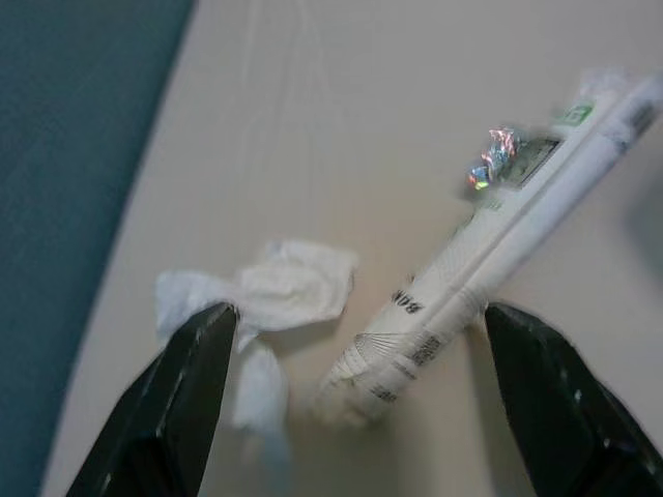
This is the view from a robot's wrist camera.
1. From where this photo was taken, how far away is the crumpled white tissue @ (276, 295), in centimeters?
11.8 centimeters.
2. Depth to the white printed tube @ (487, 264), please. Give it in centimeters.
11.3 centimeters.
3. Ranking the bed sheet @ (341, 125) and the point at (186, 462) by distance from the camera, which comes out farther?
The bed sheet @ (341, 125).
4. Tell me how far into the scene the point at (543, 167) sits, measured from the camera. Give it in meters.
0.120 meters.
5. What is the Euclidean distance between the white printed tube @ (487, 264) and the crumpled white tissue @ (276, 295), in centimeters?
5.8 centimeters.
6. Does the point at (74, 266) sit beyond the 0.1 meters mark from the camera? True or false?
True.
